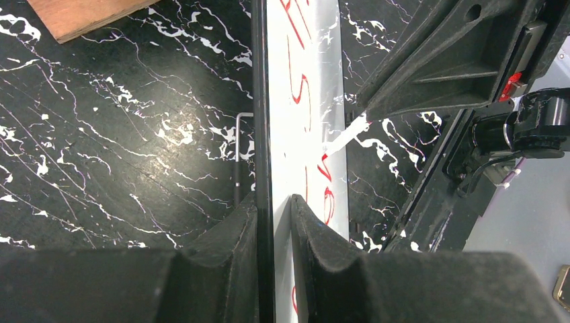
Q1. If someone crossed the marker @ x=359, y=126 over to the gripper's opposite side, would it move right or left as seen by the camera? Format: JSON
A1. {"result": "left"}

Q2. Which half, top or bottom, does the board @ x=72, y=17 occupy after the frame is given a three-quarter turn clockwise? Format: JSON
A2. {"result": "bottom"}

Q3. Relative to the marker @ x=359, y=126, does the gripper go toward or away from it when sliding slightly left in the camera's view? Format: JSON
A3. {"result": "away from"}

